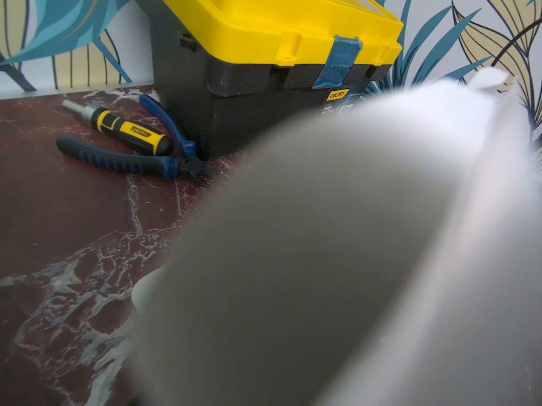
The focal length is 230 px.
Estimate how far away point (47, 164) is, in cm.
22.1
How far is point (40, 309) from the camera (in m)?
0.164
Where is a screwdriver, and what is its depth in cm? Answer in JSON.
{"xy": [139, 136], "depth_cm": 24.7}
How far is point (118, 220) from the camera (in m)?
0.217
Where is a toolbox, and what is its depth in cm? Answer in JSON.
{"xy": [251, 61], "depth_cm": 19.7}
